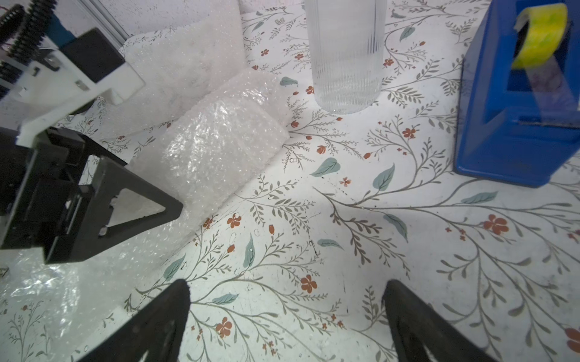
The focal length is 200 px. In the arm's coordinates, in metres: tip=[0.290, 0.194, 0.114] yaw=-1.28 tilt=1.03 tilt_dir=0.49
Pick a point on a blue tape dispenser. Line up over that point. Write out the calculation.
Blue tape dispenser: at (514, 109)
Going straight down, the gripper lands at: (323, 299)
Error right in the picture ≈ 0.149 m
Error up in the picture ≈ 0.104 m
Picture right, in the arm's axes = (cos(yaw), sin(yaw)) = (cos(-1.28), sin(-1.28)) = (0.287, -0.958)
Picture up, in the arm's axes = (-sin(yaw), cos(yaw)) = (0.958, 0.287)
Move = error right · picture right + error up · picture up = 0.149 · (0.287, -0.958) + 0.104 · (0.958, 0.287) = (0.142, -0.113) m
Goal = tip + move = (0.290, 0.194) + (0.142, -0.113) = (0.432, 0.081) m
Length of the move = √(0.142² + (-0.113)²) = 0.181 m
Lined up already (within 0.02 m)? 0.181 ≥ 0.02, so no
